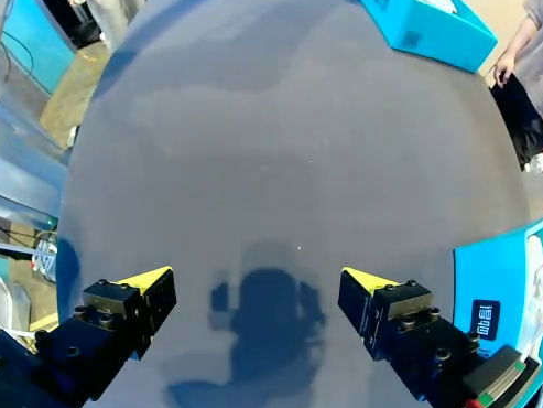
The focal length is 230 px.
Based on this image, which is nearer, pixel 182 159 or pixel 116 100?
pixel 182 159

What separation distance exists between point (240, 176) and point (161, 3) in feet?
2.043

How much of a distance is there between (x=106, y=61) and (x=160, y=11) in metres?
1.660

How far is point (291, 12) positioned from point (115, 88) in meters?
0.418

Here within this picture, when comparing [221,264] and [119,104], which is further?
[119,104]

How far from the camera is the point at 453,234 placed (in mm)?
274

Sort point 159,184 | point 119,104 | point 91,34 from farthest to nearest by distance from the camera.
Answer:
1. point 91,34
2. point 119,104
3. point 159,184

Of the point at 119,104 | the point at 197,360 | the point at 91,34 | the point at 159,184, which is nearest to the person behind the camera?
the point at 197,360

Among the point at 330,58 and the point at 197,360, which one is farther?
the point at 330,58

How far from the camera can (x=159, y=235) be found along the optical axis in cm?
27.6

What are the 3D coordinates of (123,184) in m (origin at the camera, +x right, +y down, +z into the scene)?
(-0.218, -0.025, 0.292)

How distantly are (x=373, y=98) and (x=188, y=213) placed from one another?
335 millimetres

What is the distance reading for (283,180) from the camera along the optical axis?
29.4 cm

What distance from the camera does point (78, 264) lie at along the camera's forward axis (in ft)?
0.854

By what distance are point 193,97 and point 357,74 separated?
0.934ft

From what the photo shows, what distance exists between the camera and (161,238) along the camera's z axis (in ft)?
0.901

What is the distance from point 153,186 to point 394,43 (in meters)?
0.533

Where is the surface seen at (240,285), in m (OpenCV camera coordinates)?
(-0.036, 0.097, 0.263)

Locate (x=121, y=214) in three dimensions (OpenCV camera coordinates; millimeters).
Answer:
(-213, 18, 281)

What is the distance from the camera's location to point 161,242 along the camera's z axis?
274mm

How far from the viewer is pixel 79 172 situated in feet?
0.973

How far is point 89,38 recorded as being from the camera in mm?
1389

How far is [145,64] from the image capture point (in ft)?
1.160
